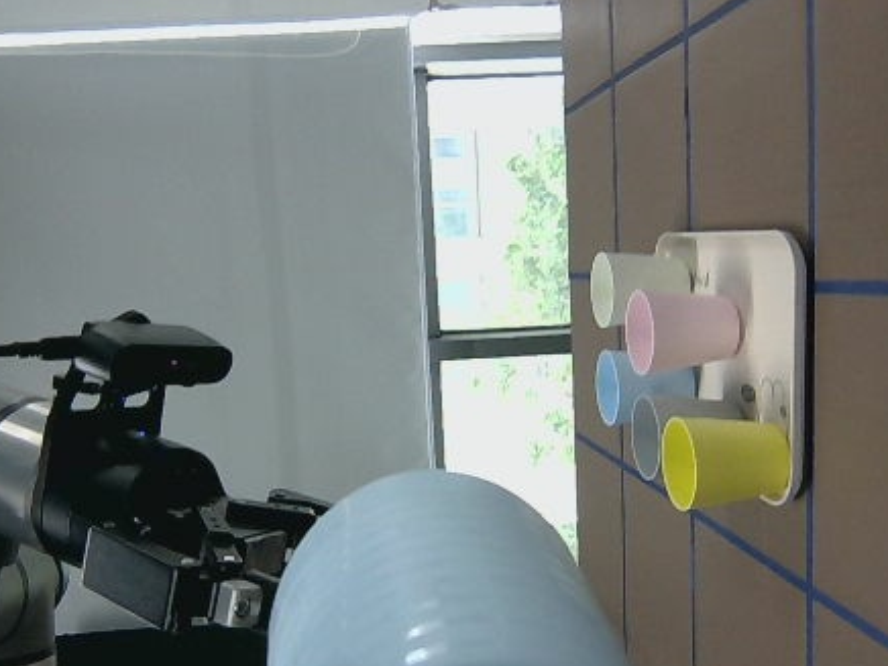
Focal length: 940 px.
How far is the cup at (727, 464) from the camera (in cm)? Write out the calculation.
True size ~ 10.0 cm
Edge pixels: (662, 464), (791, 464)
Size in pixels = 791 - 662 = 129 px
Distance from the camera = focal length * true size / size in pixels = 940 * 10.0 / 129 = 72.9 cm
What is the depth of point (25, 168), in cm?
234.1
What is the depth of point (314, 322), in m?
2.48
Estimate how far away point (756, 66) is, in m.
0.77
